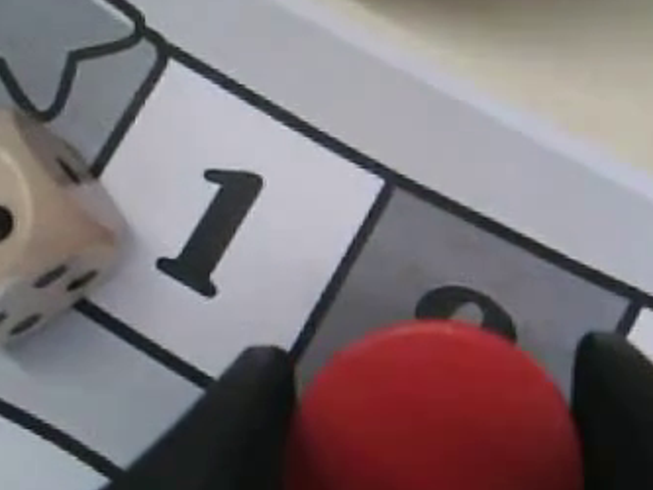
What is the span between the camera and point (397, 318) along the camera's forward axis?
0.163 meters

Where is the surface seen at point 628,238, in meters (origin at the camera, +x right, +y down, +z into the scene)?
(0.051, -0.001, 0.159)

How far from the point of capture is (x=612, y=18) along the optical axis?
0.538ft

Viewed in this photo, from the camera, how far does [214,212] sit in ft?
0.557

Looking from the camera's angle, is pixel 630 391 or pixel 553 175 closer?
pixel 630 391

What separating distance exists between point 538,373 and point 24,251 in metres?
0.078

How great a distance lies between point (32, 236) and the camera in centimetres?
14.5

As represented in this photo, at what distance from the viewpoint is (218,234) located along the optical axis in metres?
0.169

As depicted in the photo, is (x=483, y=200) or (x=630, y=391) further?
(x=483, y=200)

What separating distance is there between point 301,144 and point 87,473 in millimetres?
66

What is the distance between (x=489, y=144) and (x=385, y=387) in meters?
0.067

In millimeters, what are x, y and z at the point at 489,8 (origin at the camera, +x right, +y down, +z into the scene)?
(29, -42, 167)

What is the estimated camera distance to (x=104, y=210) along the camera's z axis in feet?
0.528

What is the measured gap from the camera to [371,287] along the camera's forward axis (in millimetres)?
164

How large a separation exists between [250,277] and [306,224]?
13 millimetres

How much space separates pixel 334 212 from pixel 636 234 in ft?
0.168

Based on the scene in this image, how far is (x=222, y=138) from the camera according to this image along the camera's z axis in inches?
6.72

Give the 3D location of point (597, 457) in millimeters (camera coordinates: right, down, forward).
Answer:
(29, 23, 104)

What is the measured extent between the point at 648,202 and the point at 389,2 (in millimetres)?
57

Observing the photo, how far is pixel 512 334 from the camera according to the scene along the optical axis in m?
0.160
